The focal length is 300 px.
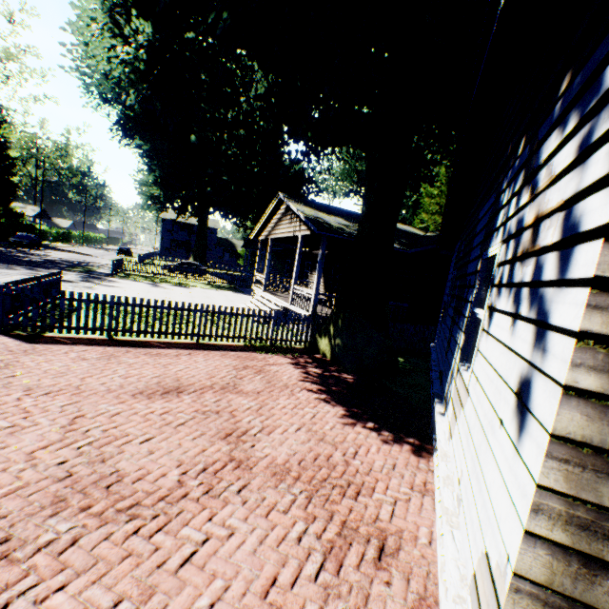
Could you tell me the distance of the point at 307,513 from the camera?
375 centimetres

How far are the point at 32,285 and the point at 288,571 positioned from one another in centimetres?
1127

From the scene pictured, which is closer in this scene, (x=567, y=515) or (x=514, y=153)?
(x=567, y=515)

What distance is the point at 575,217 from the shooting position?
5.14 ft

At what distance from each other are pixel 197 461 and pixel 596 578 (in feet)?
13.9

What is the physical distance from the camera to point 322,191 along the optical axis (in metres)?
42.0

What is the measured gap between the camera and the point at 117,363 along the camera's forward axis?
23.9 feet

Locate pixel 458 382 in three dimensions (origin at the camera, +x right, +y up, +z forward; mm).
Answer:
(2056, -1038, 4074)

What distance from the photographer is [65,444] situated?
167 inches

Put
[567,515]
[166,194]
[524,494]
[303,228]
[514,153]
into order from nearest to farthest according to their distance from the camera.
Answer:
[567,515], [524,494], [514,153], [303,228], [166,194]

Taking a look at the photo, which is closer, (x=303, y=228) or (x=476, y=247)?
(x=476, y=247)

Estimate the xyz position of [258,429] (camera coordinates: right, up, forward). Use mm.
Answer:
(-824, -2233, 5434)

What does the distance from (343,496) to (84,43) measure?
13.2 m

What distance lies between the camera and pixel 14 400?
512cm

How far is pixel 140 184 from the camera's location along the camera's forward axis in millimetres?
44438

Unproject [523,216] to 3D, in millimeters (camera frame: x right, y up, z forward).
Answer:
(1835, 736, 2547)

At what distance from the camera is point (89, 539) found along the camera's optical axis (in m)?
3.00

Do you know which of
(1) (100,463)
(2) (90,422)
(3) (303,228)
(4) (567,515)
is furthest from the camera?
(3) (303,228)

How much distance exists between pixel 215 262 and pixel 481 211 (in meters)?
55.6

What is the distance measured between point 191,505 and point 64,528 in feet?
3.98

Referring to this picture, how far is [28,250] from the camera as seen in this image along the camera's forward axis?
33000 millimetres

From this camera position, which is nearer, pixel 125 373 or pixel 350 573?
pixel 350 573

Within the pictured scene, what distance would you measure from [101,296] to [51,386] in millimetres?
10771
